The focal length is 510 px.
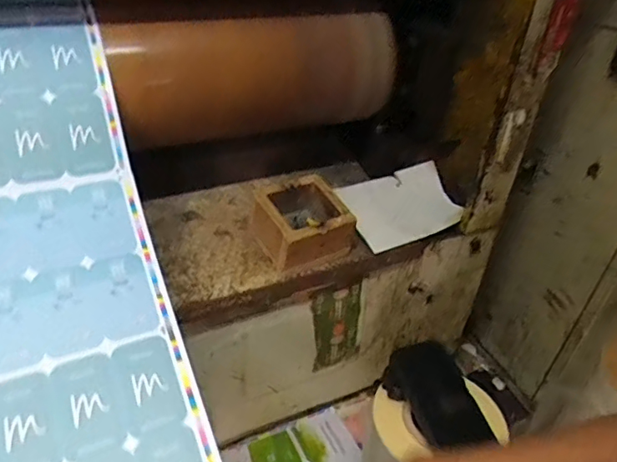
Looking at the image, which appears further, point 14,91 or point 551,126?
point 551,126

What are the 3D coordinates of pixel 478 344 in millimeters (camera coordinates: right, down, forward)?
(439, 294, 1324)

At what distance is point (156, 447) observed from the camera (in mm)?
464

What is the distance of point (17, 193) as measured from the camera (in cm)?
55.1

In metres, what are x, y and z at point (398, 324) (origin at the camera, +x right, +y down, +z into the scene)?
(0.169, 0.177, 0.963)

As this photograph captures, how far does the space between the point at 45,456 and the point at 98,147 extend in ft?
1.092

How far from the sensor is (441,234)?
2.915 feet

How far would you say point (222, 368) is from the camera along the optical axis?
2.653ft

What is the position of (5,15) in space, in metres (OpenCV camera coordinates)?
(-0.349, -0.248, 0.578)

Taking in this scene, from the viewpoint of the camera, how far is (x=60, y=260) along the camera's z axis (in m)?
0.540

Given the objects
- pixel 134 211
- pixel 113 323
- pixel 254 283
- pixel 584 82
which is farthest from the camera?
pixel 584 82

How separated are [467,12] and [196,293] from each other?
0.646 metres

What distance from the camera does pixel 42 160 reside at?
569 millimetres

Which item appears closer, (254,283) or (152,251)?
(152,251)

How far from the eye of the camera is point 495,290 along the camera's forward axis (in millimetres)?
1189

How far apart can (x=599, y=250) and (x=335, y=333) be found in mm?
580

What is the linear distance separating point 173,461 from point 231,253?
37.0 cm

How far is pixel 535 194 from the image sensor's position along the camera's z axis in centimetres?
103.9

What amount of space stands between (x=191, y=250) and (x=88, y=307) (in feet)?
0.868

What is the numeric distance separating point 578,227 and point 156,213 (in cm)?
80.7

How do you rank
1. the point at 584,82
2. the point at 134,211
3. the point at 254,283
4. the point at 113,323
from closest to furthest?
the point at 113,323 → the point at 134,211 → the point at 254,283 → the point at 584,82

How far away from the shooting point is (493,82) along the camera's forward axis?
31.59 inches

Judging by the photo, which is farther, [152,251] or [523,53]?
[523,53]
